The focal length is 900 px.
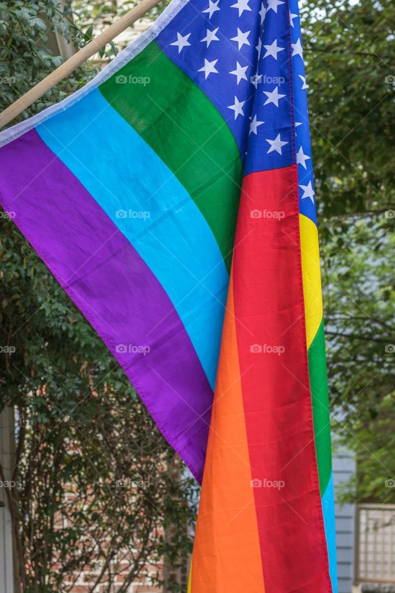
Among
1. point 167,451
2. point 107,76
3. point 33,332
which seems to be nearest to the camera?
point 107,76

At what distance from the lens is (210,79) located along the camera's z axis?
3105 mm

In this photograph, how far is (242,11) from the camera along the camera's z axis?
10.4 ft

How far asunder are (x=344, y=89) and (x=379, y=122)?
0.37 m

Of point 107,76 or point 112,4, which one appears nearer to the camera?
point 107,76

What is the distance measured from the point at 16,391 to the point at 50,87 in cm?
245

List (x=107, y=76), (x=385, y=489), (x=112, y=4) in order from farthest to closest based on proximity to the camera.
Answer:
1. (x=385, y=489)
2. (x=112, y=4)
3. (x=107, y=76)

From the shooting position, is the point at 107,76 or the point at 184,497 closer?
the point at 107,76

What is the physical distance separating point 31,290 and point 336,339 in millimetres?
4689

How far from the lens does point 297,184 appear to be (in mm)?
3056

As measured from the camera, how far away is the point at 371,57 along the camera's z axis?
7366 mm

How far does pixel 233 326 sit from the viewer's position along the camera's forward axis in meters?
2.95

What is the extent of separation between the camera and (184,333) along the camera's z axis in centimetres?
292

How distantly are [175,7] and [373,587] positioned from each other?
39.5 ft

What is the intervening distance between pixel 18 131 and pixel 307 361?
117cm

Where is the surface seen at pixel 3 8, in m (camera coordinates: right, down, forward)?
(-0.73, -1.09, 3.45)

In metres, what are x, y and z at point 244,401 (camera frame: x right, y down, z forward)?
(0.15, 0.34, 2.88)

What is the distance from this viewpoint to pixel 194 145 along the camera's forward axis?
3.05 m

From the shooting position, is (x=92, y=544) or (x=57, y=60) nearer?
(x=57, y=60)

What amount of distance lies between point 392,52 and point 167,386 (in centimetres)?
517

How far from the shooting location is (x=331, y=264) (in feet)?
26.5

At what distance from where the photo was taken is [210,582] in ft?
9.04

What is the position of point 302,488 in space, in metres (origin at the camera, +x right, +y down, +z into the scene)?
(0.33, 0.60, 2.83)
